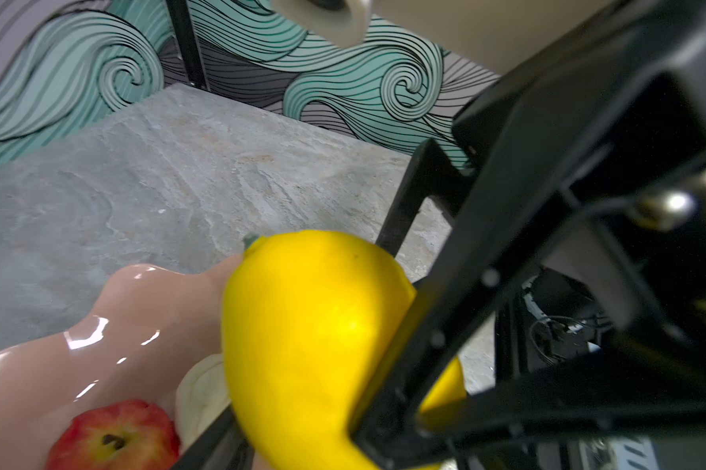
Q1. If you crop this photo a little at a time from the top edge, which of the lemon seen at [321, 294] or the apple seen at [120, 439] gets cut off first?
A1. The lemon.

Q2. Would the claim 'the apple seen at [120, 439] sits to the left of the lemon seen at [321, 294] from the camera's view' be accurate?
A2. Yes.

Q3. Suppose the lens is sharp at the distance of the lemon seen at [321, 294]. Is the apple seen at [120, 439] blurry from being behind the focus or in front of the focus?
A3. Behind the focus.

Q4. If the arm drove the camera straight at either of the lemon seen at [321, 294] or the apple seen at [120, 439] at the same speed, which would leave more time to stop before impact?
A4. The apple.

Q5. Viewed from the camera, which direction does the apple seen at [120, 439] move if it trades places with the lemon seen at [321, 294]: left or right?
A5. Right.

